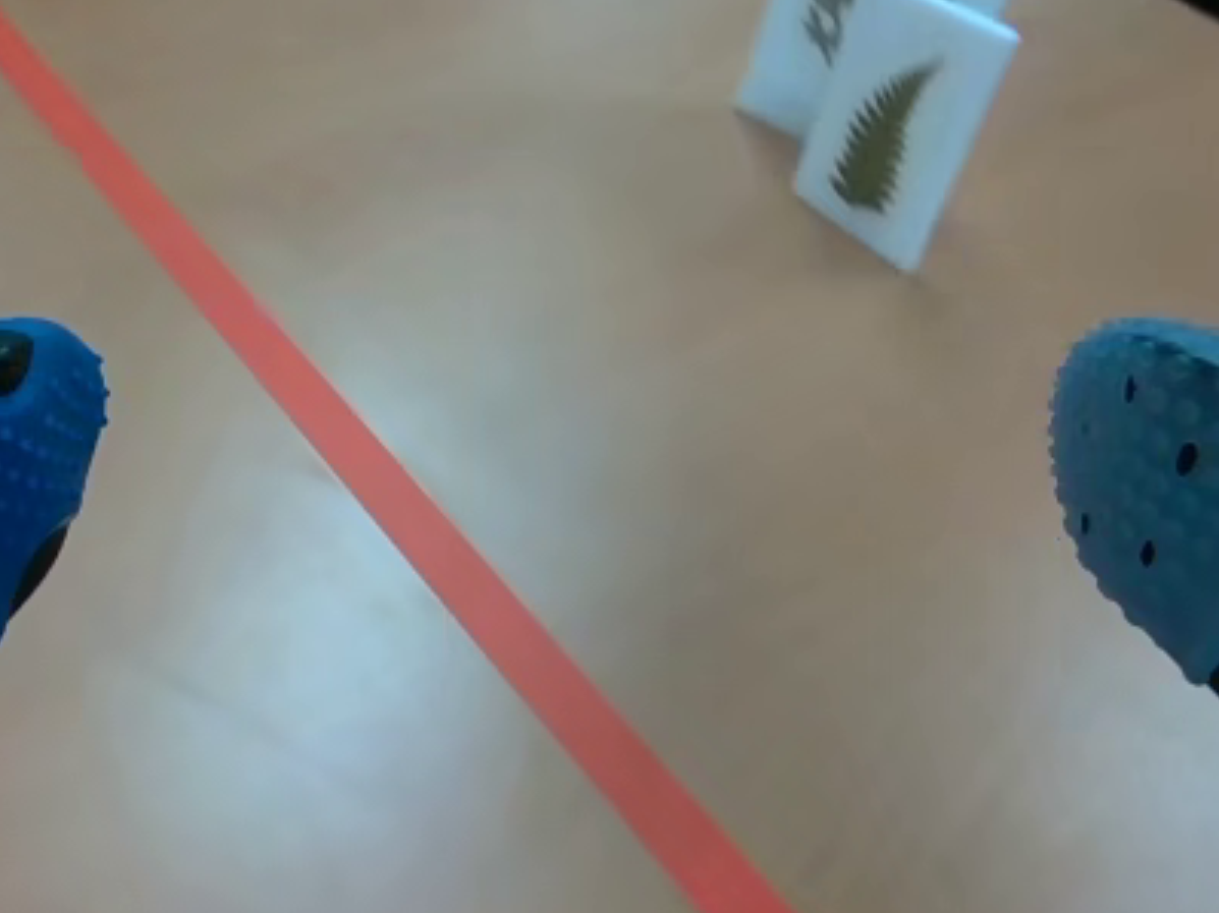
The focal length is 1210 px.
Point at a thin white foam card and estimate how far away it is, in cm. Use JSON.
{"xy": [924, 62], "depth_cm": 45.2}
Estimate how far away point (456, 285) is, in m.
0.454
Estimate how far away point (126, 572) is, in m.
0.354
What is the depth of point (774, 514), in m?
0.396
